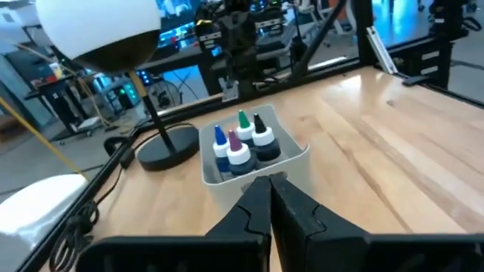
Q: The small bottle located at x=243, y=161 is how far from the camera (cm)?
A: 29.8 cm
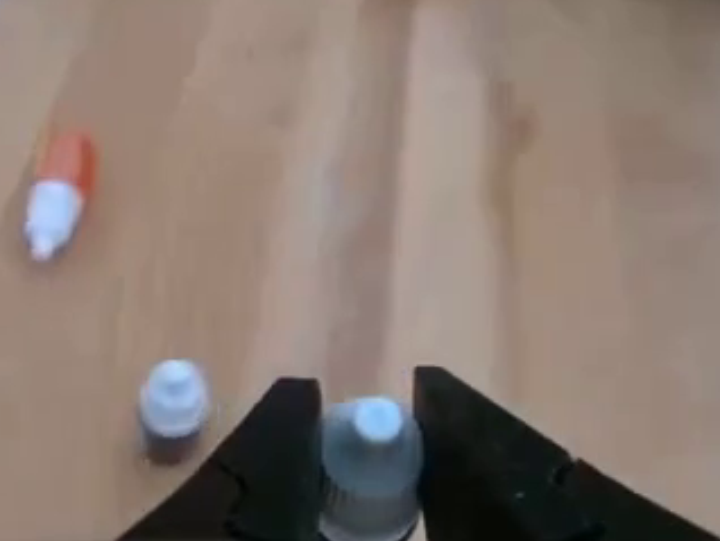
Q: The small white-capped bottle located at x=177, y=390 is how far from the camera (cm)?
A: 18.5 cm
